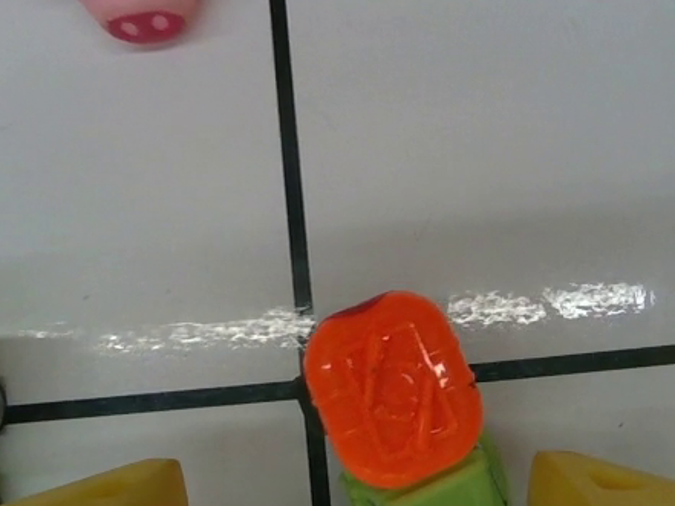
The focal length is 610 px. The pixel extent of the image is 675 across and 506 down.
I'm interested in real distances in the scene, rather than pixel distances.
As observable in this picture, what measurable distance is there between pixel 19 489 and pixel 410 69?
126 millimetres

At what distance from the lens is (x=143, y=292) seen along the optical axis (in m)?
0.13

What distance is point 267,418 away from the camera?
12.7 cm

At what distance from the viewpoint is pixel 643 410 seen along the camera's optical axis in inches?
4.82

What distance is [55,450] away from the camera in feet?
0.42

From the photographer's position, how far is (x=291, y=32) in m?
0.14

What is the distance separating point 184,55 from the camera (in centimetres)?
13.9

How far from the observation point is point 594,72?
0.435ft

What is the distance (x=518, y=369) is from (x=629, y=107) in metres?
0.06

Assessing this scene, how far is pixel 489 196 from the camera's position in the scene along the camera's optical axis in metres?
0.13

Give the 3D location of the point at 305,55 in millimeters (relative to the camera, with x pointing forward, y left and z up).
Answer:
(138, 7, 45)

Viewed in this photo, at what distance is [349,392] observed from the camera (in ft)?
0.32

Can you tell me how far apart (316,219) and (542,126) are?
0.05 meters

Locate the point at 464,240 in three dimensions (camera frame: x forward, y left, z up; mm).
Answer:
(130, -27, 3)

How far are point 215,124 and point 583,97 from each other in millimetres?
82

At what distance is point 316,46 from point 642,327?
3.68 inches

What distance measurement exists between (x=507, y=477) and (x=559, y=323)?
34mm

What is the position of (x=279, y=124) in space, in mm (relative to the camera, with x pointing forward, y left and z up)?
(136, 13, 29)
